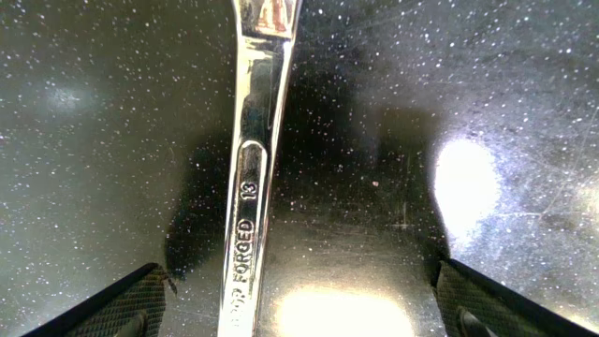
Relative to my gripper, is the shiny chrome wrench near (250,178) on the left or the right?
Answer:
Hmm, left.
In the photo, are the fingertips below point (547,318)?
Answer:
No.
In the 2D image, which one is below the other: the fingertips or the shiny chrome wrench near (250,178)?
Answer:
In the 2D image, the fingertips are below the shiny chrome wrench near (250,178).
